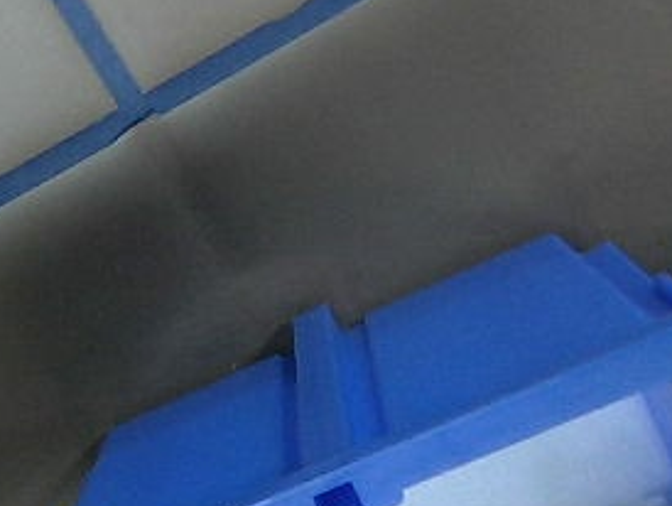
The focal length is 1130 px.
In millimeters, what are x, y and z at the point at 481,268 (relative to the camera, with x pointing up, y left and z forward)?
(-5, -49, 404)

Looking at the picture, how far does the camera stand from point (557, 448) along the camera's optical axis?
408mm

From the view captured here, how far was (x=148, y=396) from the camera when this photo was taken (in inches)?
16.45

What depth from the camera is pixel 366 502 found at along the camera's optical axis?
0.275 metres

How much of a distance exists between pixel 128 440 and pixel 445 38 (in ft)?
0.579

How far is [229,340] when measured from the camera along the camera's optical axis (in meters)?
0.414

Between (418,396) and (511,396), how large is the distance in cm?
4.2

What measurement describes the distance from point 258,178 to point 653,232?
0.447 feet

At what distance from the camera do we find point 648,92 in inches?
15.66

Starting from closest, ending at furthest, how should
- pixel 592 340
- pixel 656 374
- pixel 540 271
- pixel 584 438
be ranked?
pixel 656 374 → pixel 592 340 → pixel 540 271 → pixel 584 438

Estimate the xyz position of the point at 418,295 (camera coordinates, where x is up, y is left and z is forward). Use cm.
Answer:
(-1.5, -2.8, 40.7)

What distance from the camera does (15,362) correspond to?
41.3 centimetres

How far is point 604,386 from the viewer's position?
27.3 cm

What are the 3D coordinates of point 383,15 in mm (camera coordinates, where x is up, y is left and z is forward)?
(80, -16, 388)

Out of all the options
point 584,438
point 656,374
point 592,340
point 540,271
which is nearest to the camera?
point 656,374

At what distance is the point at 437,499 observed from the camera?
16.27 inches

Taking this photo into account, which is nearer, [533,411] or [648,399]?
[533,411]

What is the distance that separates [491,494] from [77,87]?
0.666ft

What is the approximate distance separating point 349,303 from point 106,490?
112 mm

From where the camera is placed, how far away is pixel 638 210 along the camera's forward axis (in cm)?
40.7

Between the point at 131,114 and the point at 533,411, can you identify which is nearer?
the point at 533,411

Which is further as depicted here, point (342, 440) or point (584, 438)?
point (584, 438)

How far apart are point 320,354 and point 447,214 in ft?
0.248
